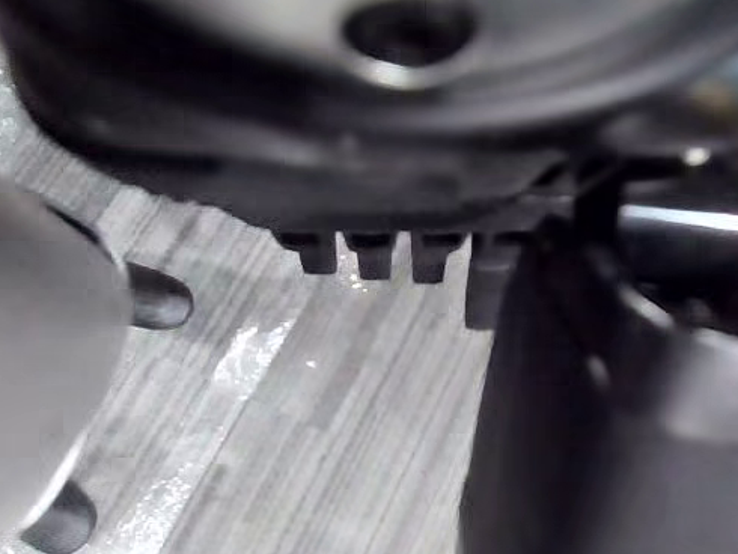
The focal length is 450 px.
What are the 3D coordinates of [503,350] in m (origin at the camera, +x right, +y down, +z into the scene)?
(0.019, 0.010, 0.061)

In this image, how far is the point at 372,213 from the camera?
0.067m

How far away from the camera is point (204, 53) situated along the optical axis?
46 mm

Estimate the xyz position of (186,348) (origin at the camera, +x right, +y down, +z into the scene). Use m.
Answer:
(-0.231, 0.092, 0.581)

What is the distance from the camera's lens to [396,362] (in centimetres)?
66.3

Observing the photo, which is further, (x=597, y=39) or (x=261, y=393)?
(x=261, y=393)

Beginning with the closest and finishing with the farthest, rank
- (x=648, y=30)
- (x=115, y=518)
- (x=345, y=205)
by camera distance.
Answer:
1. (x=648, y=30)
2. (x=345, y=205)
3. (x=115, y=518)

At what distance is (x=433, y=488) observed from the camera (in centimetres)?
68.2

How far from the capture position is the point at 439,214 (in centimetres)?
6.5

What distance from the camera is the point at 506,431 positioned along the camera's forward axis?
60 millimetres

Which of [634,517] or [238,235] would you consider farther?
[238,235]

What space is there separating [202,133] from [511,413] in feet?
0.169

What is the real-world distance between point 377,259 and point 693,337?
0.091 m

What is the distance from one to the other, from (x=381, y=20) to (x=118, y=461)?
0.645 meters

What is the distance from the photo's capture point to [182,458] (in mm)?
579

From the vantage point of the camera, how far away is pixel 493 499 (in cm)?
6.3

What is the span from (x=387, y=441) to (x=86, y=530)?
1.241 feet

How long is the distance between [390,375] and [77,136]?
2.069 feet

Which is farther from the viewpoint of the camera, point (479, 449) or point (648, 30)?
point (479, 449)

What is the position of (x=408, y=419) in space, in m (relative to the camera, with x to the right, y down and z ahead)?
(0.061, 0.217, 0.669)

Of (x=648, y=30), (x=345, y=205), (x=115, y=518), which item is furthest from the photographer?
(x=115, y=518)

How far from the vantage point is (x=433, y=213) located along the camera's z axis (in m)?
0.064
